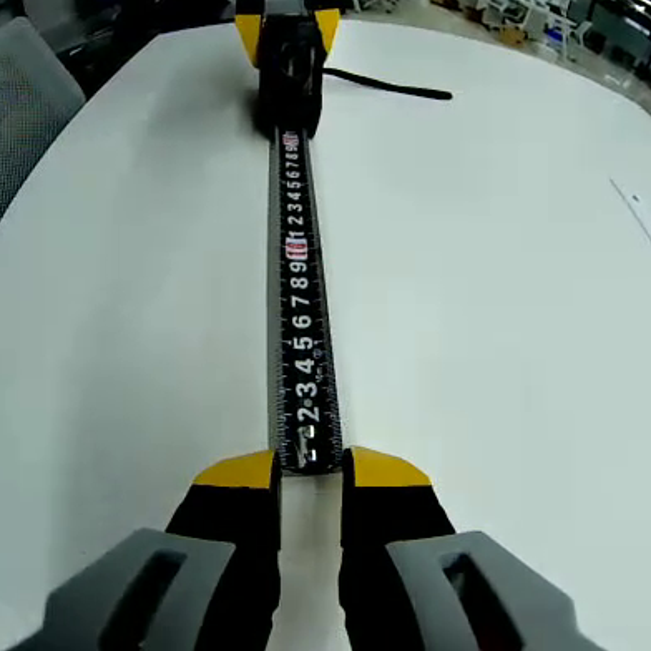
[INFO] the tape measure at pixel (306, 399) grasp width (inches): 1
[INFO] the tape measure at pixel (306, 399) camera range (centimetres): 13
